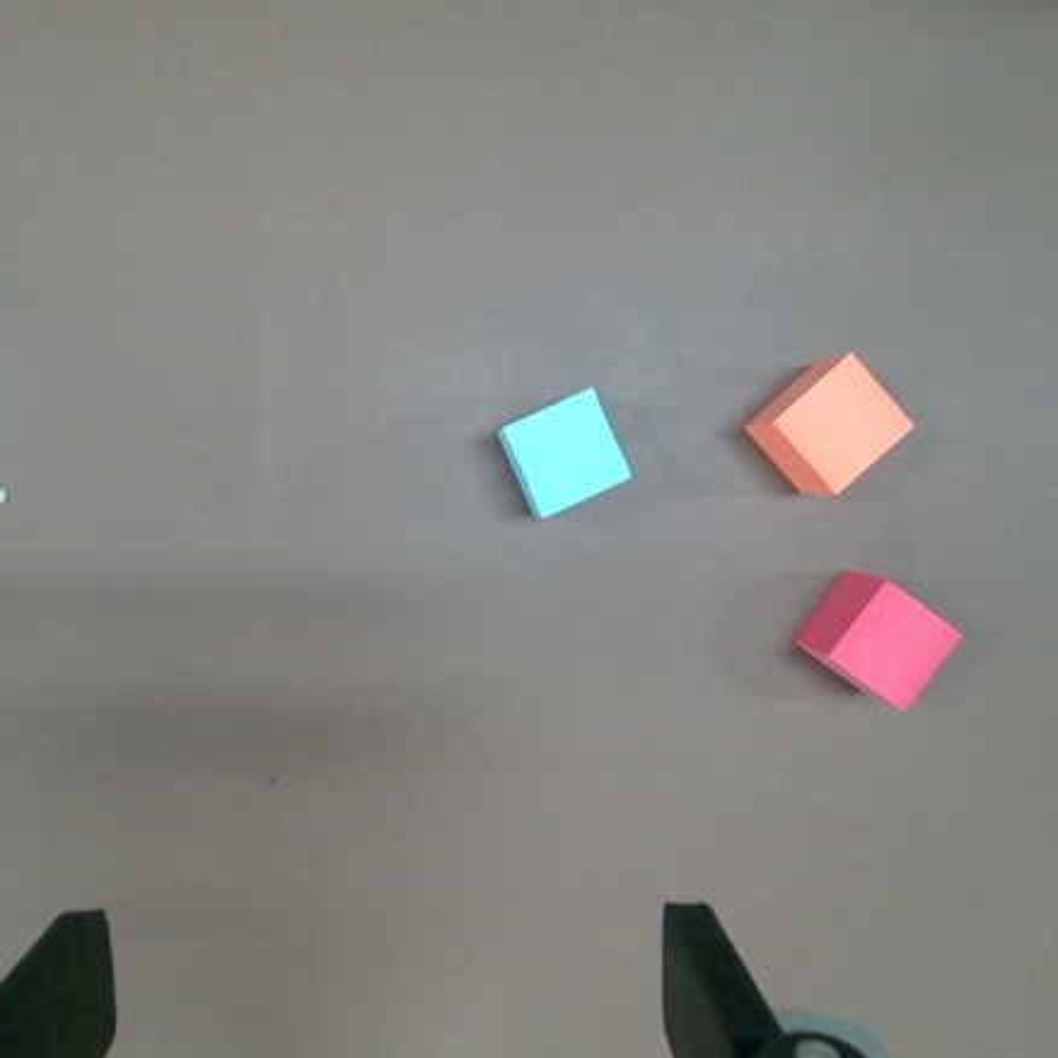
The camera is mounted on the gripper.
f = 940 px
In the camera image, which way should you not move to go from the orange block at [834, 423] toward the blue cube at [566, 452], right or left?

right

Would tapping the pink block at [870, 634] from the right move it closer to the middle of the image?

yes

After rotating the image 180 degrees, is the blue cube at [566, 452] on the left or right of the orange block at [834, 423]?

right

